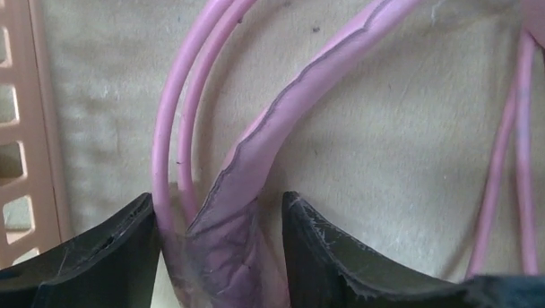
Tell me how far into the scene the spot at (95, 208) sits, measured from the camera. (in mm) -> 160 millimetres
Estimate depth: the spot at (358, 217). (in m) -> 0.155 metres
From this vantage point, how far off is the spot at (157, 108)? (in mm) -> 151 millimetres
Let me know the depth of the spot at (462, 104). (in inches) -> 5.7 inches
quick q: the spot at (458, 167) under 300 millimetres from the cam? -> yes
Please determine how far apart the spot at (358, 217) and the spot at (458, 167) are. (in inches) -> 1.6 inches
